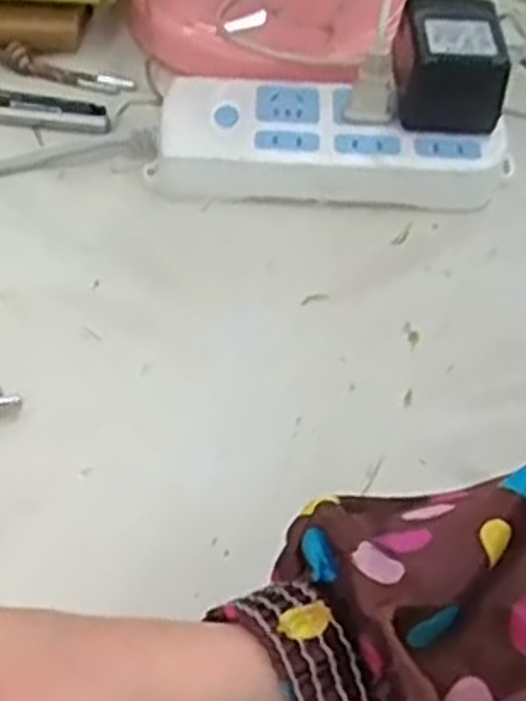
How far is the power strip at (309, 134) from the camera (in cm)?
52.6
